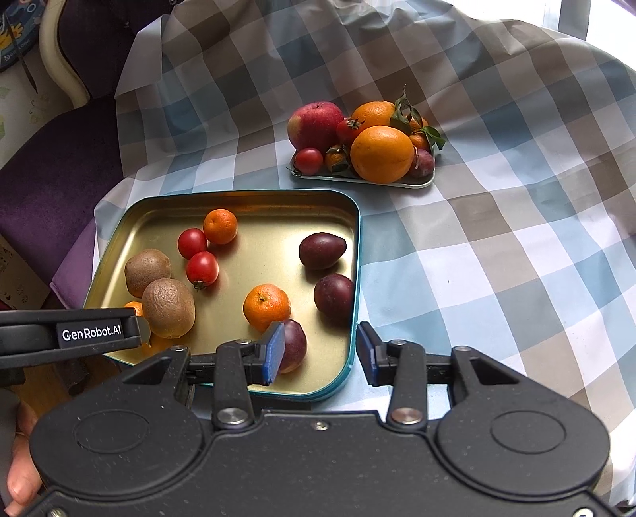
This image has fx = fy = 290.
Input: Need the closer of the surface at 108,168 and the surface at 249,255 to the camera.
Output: surface at 249,255
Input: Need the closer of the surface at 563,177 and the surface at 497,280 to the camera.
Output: surface at 497,280
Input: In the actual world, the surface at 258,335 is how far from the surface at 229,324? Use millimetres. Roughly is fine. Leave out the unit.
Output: 29
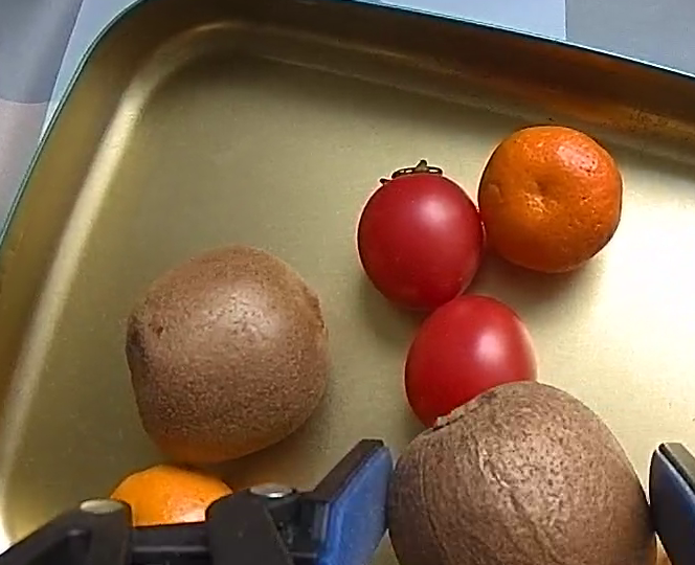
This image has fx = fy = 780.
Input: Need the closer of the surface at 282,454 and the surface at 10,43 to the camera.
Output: surface at 282,454
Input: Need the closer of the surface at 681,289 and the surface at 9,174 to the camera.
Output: surface at 681,289
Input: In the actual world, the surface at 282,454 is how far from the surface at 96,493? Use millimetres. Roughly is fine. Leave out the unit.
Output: 65
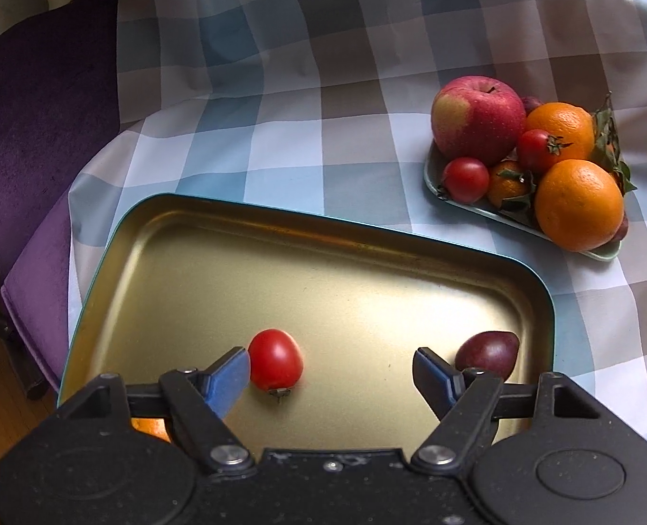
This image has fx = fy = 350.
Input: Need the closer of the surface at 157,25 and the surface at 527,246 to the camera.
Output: surface at 527,246
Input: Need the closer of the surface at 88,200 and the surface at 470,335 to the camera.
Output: surface at 470,335
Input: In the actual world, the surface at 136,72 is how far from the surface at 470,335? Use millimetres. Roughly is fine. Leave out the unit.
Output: 433
